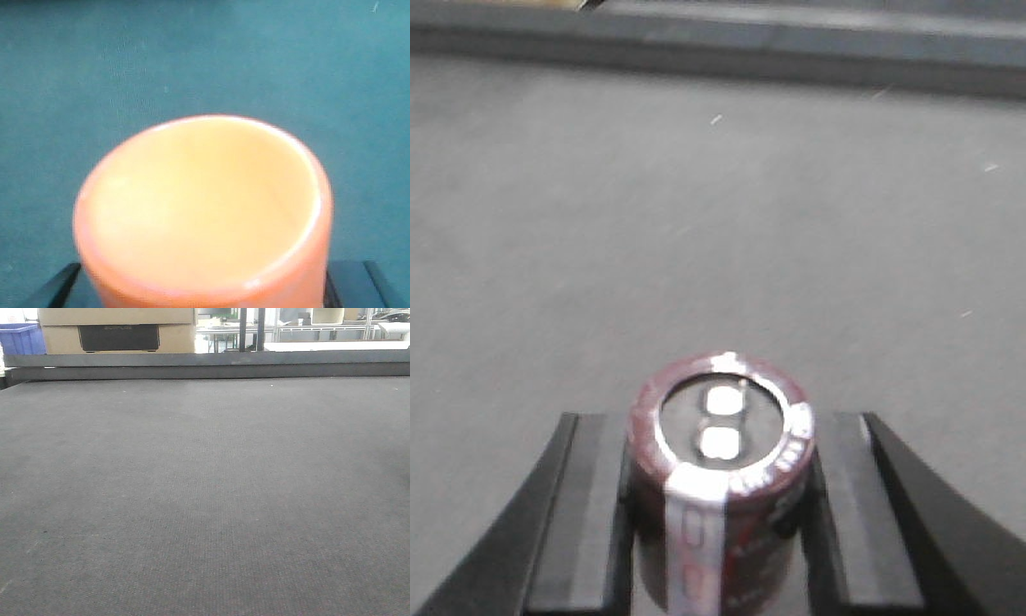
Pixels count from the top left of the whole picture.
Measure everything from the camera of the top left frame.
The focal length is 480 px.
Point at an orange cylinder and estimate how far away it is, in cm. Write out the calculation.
Location: (207, 226)
Endpoints: (82, 263), (326, 263)
Span in the image = 326 - 82 = 244 px
True span ≈ 4.0 cm
Depth = focal length * true span / span in the image = 480 * 4.0 / 244 = 7.9 cm
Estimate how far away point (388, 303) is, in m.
0.09
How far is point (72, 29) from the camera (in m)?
0.76
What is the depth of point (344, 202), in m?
0.51
